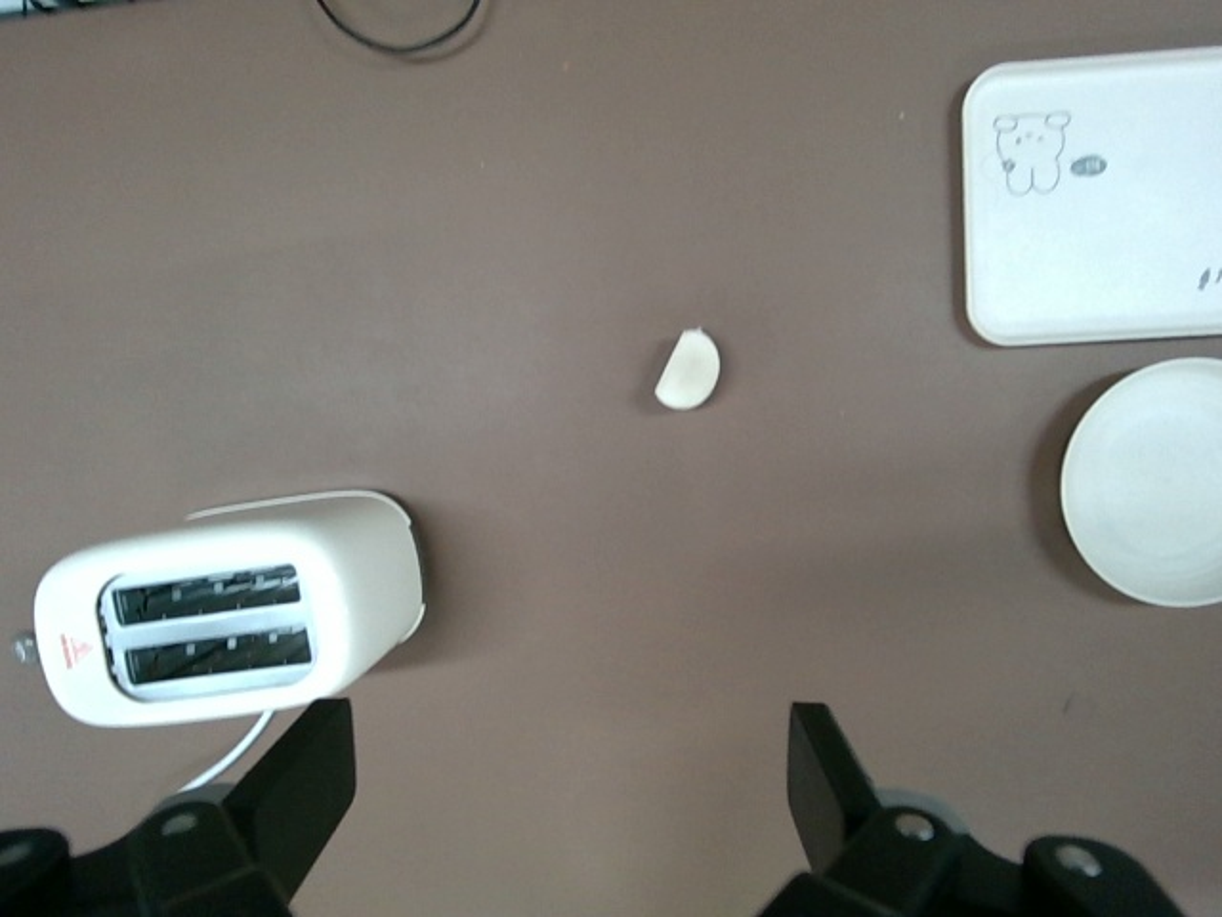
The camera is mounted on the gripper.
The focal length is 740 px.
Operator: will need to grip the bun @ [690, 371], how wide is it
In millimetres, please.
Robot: 44 millimetres
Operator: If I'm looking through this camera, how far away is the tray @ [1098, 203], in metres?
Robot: 0.584 metres
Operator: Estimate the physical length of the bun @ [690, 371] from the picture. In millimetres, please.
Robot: 64 millimetres
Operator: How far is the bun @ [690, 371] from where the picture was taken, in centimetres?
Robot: 58.7 centimetres
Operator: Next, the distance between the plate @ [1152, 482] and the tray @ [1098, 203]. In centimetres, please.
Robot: 23.1 centimetres
